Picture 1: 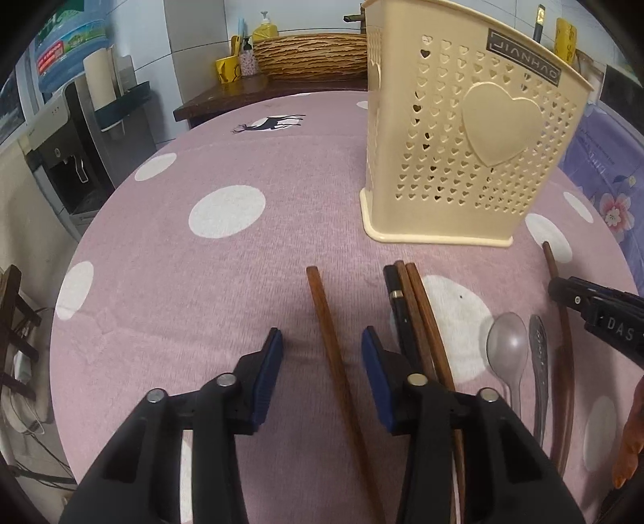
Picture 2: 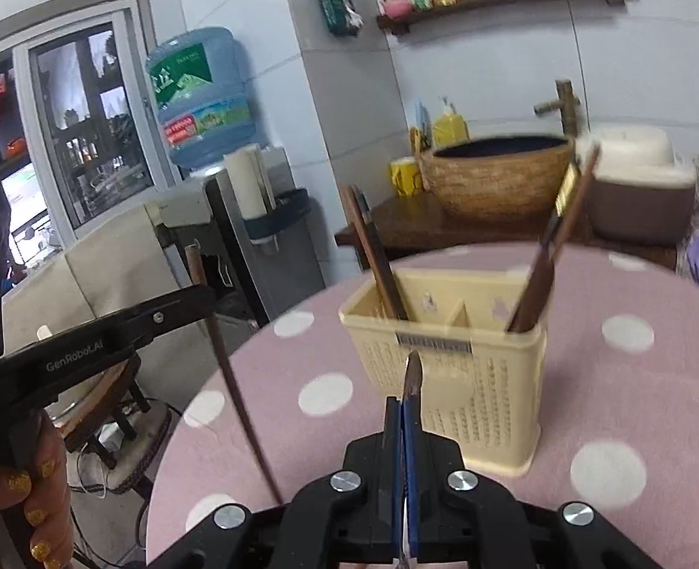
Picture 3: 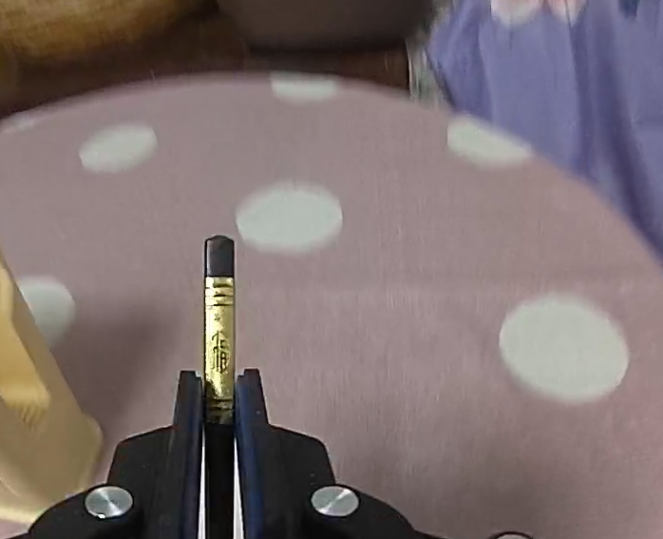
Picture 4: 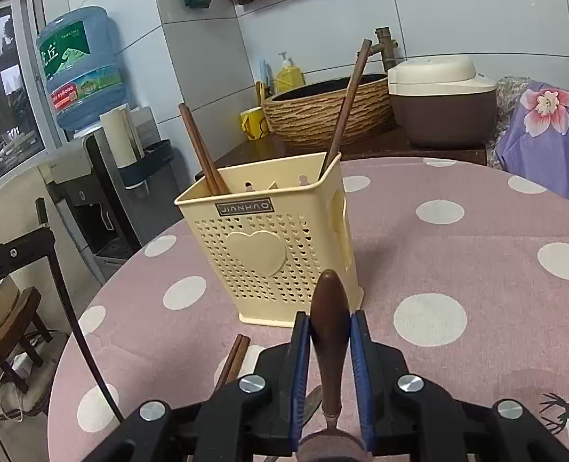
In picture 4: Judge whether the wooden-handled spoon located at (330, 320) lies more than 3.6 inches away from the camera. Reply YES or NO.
YES.
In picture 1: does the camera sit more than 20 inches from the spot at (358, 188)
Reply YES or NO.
NO.
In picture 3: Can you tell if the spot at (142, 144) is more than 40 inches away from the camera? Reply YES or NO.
NO.
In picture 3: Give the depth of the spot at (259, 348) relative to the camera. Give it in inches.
Its depth is about 12.2 inches.
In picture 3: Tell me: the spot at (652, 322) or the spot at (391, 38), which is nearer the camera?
The spot at (652, 322), by the look of it.
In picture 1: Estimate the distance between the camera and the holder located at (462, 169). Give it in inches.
The camera is 4.6 inches from the holder located at (462, 169).
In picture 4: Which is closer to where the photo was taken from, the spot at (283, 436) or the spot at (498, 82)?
Looks like the spot at (283, 436).
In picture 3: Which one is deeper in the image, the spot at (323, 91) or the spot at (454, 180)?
The spot at (323, 91), it's more distant.
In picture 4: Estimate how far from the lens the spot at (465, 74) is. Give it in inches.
It's 20.4 inches away.
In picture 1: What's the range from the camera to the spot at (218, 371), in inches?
4.7 inches.
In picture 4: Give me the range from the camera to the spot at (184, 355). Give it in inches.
13.4 inches.
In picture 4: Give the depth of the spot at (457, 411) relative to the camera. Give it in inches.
Its depth is about 2.3 inches.
